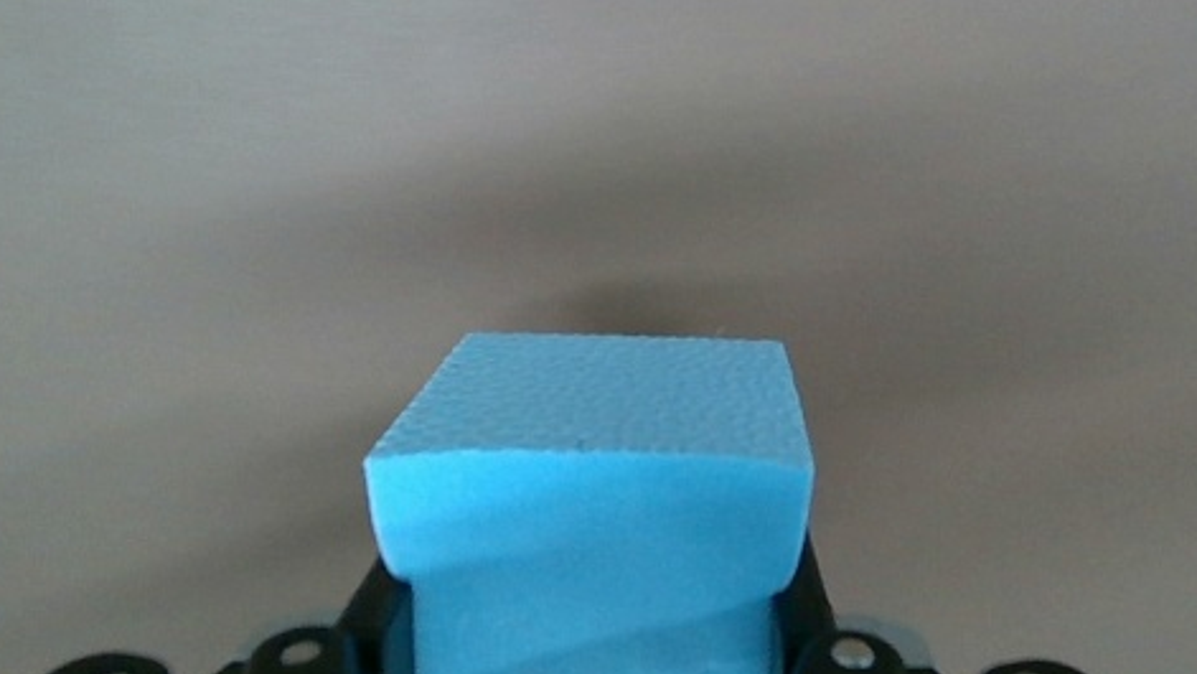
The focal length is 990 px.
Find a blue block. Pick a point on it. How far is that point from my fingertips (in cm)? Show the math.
Where the fingertips would meet: pixel (601, 564), depth ≈ 16.4 cm
Blue block: pixel (590, 499), depth ≈ 13.1 cm
Ahead = object depth − fingertip depth = 13.1 − 16.4 = -3.3 cm
Right of the fingertips ≈ 0.1 cm
Down from the fingertips ≈ -2.1 cm
Straight-line distance = √(ahead² + right² + down²) = √((-3.3)² + 0.1² + (-2.1)²) = 3.9 cm
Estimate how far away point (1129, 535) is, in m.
0.318
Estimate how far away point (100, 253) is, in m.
0.253
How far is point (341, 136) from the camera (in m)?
0.260
